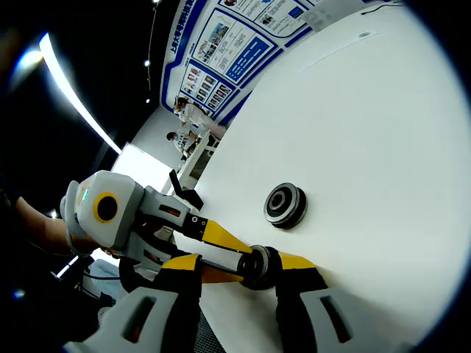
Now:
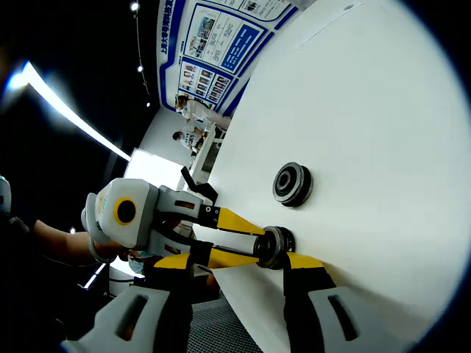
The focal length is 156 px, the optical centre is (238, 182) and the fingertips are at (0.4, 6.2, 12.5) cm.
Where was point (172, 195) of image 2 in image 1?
[158, 199]
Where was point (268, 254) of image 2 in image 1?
[254, 273]
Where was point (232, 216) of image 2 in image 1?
[220, 230]
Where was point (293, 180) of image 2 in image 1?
[287, 202]
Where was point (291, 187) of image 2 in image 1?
[284, 208]
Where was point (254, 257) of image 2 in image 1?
[237, 275]
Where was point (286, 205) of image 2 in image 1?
[277, 226]
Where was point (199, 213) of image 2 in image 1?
[184, 222]
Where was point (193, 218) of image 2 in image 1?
[177, 227]
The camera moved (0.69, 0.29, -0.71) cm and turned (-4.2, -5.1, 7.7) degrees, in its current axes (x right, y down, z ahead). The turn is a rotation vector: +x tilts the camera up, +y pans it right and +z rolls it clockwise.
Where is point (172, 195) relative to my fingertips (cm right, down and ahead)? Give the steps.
Match in image 1: (158, 199)
Lens distortion: small
Corrected for the turn = (158, 199) rotated by (4.2, 5.1, -7.7) degrees = (177, 196)
Shift in x = 177 - 172 = 5 px, too small to triangulate
Depth ≈ 16.4 cm
Right of the camera ≈ -7.4 cm
Down from the camera ≈ 1.5 cm
From the fingertips = (right, down, depth) - fingertips = (-7.4, 1.5, 16.4) - (0.4, 6.2, 12.5) = (-7.8, -4.7, 3.9) cm
Between the fingers? no
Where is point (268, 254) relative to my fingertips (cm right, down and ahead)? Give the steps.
Match in image 1: (254, 273)
Lens distortion: too large to triangulate
Depth ≈ 12.5 cm
Right of the camera ≈ 2.7 cm
Down from the camera ≈ 6.3 cm
From the fingertips = (right, down, depth) - fingertips = (2.7, 6.3, 12.5) - (0.4, 6.2, 12.5) = (2.3, 0.1, 0.0) cm
Between the fingers? maybe
